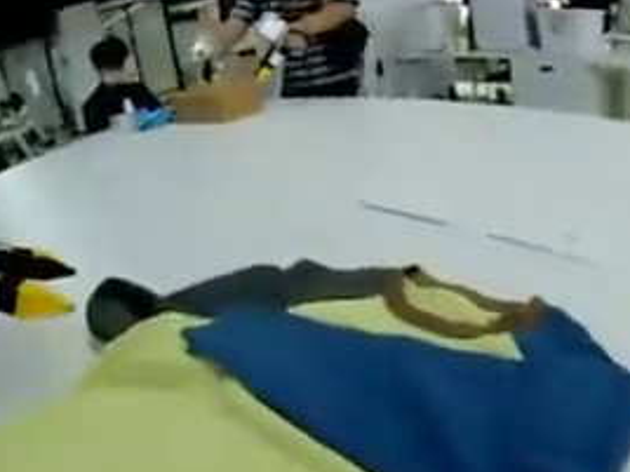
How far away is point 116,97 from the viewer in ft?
7.210

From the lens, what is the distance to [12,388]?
36.0 centimetres

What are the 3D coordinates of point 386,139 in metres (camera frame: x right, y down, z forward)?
(0.127, -0.173, 0.873)

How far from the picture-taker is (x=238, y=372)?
324 millimetres

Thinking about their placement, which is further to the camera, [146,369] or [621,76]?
[621,76]

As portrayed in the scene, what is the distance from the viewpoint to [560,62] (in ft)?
6.712

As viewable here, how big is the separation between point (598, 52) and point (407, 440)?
245.1cm

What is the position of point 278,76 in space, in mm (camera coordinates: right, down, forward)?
(-123, -549, 1644)

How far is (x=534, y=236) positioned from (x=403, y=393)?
26.4 centimetres

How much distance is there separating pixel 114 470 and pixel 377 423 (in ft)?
0.539

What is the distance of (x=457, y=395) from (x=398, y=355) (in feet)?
0.172

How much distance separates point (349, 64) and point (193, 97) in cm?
56.4

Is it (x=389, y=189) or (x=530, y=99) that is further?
(x=530, y=99)

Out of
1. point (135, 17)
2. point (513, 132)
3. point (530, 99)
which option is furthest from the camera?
point (135, 17)

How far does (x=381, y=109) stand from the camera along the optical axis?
1139mm

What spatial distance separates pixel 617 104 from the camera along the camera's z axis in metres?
2.302

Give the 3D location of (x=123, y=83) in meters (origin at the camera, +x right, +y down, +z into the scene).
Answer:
(-0.935, -0.765, 2.247)

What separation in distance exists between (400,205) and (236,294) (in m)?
0.238

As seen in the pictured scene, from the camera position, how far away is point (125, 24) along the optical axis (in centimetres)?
505.4

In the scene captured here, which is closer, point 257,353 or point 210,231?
point 257,353

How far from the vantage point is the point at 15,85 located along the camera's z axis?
453.4 cm

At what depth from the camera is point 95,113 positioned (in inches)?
86.20

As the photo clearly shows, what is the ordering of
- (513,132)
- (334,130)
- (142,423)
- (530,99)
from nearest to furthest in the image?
1. (142,423)
2. (513,132)
3. (334,130)
4. (530,99)
